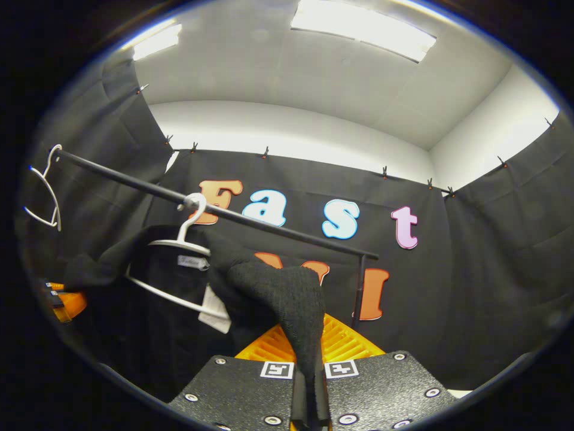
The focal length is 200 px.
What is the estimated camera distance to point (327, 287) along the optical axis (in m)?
0.820

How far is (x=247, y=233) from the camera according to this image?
37.55 inches

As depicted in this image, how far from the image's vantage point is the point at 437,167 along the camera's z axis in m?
1.866

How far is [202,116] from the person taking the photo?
170.4cm

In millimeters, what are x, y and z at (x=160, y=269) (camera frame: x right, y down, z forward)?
(-207, 95, 251)

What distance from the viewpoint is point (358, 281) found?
0.402 m

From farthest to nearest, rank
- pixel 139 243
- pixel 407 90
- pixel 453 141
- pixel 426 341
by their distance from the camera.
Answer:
1. pixel 453 141
2. pixel 407 90
3. pixel 426 341
4. pixel 139 243

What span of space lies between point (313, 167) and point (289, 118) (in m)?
1.146

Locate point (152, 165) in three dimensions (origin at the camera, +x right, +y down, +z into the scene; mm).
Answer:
(-897, -375, 1007)

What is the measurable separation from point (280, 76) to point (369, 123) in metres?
1.205

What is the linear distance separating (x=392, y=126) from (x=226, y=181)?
206.2 centimetres

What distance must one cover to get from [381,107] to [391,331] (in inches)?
90.82

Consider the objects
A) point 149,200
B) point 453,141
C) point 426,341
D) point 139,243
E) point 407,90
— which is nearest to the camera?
point 139,243

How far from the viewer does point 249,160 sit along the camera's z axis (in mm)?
1147

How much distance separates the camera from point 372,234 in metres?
0.884

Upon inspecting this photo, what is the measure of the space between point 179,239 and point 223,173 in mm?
950

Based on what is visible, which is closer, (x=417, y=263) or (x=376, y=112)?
(x=417, y=263)

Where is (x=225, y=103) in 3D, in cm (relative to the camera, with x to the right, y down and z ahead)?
(-73.8, -145.9, 178.4)

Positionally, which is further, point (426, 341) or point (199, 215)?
point (426, 341)

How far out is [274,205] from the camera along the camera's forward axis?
3.270 feet

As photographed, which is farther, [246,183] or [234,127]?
[234,127]

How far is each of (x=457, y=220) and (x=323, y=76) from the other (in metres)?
1.851

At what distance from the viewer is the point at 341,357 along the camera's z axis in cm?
7.1
